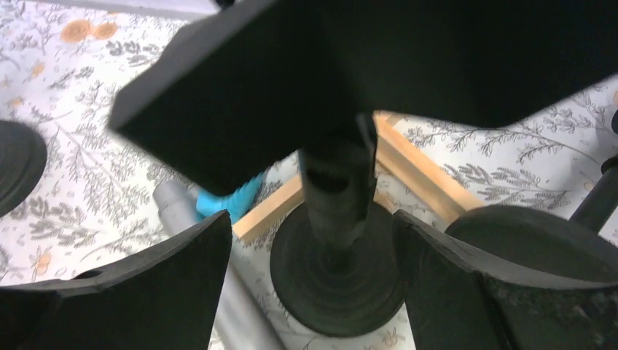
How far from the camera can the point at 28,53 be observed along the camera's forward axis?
383mm

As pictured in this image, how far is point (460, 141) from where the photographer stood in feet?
0.922

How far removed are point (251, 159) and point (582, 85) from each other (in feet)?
0.166

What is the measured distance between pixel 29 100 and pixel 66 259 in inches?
8.11

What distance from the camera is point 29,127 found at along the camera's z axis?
321 millimetres

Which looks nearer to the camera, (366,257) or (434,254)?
(434,254)

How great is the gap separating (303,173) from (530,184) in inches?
10.02

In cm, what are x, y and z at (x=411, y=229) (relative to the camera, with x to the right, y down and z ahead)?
(3.7, 1.9, 11.8)

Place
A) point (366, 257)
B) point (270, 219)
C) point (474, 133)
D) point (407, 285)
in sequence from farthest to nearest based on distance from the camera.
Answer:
point (474, 133)
point (270, 219)
point (366, 257)
point (407, 285)

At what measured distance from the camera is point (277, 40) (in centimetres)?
4.4

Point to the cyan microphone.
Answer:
(227, 200)

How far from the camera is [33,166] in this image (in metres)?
0.302

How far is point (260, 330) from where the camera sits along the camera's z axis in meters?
0.204

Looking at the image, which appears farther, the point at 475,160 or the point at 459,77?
the point at 475,160

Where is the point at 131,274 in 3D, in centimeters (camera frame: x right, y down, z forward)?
(-4.3, 2.3, 7.5)

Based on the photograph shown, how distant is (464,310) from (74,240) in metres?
0.320

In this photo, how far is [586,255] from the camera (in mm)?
132

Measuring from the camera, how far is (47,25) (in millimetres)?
401
